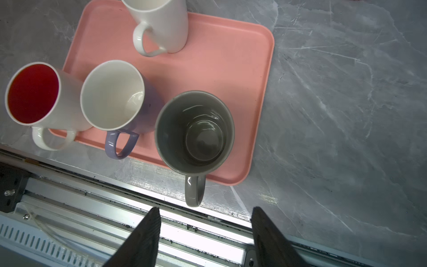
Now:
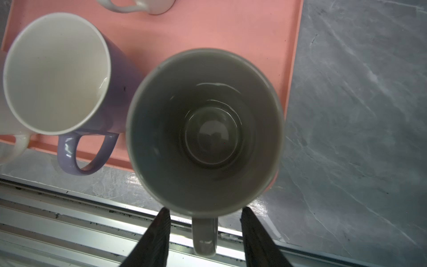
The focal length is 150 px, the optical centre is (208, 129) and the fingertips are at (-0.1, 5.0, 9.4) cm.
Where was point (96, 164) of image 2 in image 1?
[124, 153]
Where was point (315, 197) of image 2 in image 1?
[278, 190]
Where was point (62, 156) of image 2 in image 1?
[107, 145]
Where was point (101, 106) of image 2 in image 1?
[136, 116]
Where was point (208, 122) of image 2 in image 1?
[202, 130]
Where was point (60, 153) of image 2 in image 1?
[106, 143]
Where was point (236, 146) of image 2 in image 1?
[220, 149]
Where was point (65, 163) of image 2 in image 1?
[108, 150]
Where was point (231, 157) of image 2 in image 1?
[216, 156]
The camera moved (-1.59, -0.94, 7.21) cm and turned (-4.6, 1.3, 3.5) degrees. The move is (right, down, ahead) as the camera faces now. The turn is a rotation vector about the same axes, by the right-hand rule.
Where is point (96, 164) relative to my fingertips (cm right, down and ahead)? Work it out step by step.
Match in image 1: (124, 153)
Lens distortion: small
With the camera's turn undone = (124, 153) rotated by (4.6, -1.3, -3.5) degrees = (122, 146)
Disparity in x = 122 - 96 = 26 px
Pixels from centre = 122 - 208 = -86 px
Depth = (focal length · move right - pixels from centre · move ahead) / disparity = (150 · (-1.59) - (-86) · 7.21) / 26 = (-238.5 - (-620.06)) / 26 = 381.56 / 26 = 14.7 cm
Right of the camera ≈ -11.0 cm
Down from the camera ≈ 3.2 cm
From the fingertips = (right, down, depth) - fingertips = (-11.0, 3.2, 14.7) - (-0.1, 5.0, 9.4) = (-10.9, -1.8, 5.3) cm
Between the fingers? no
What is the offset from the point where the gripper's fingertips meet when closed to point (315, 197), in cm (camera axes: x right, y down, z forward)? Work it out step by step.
Match in image 1: (278, 190)
Lens distortion: small
With the camera's turn undone = (278, 190) rotated by (4.6, -1.3, -3.5) degrees = (275, 172)
Disparity in x = 275 - 315 = -40 px
Pixels from centre = 275 - 208 = 67 px
Depth = (focal length · move right - pixels from centre · move ahead) / disparity = (150 · (-1.59) - 67 · 7.21) / (-40) = (-238.5 - 483.07) / (-40) = -721.57 / (-40) = 18.0 cm
Right of the camera ≈ 12.9 cm
Down from the camera ≈ 7.7 cm
From the fingertips = (right, down, depth) - fingertips = (12.9, 7.7, 18.0) - (-0.1, 5.0, 9.4) = (13.0, 2.7, 8.6) cm
Between the fingers? no
